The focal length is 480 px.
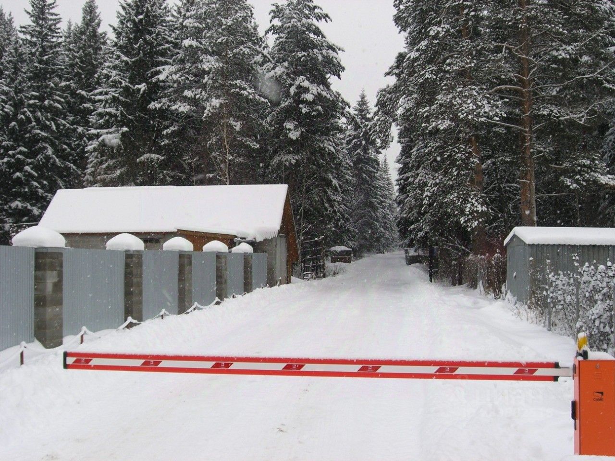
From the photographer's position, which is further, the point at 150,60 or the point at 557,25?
the point at 150,60

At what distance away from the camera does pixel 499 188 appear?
2336 cm

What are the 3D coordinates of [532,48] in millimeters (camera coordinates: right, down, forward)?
(8503, -6902, 18312)

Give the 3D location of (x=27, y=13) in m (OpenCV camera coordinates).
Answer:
(-22.76, -17.64, 39.34)

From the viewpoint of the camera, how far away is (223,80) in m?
33.0

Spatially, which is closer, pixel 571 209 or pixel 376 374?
pixel 376 374

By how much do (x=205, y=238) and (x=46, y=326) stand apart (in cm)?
1554

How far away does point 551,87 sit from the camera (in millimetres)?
19094

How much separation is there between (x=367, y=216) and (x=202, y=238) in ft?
140

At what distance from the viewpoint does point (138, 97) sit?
122ft

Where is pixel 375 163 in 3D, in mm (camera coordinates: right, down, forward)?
(8454, -8335, 60156)

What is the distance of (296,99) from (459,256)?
1510 centimetres

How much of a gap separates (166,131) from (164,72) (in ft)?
13.6

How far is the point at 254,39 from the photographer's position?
3450cm

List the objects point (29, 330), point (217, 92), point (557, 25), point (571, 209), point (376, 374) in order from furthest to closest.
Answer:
point (217, 92) > point (571, 209) > point (557, 25) > point (29, 330) > point (376, 374)

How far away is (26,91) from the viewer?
3672cm

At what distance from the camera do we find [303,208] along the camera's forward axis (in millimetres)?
34281

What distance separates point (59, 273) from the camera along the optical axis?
8.62 meters

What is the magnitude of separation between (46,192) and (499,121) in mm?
32666

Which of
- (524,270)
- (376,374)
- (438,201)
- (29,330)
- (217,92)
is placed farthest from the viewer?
(217,92)

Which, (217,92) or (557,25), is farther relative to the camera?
(217,92)

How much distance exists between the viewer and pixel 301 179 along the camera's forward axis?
34.2m

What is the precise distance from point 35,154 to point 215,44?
1629cm
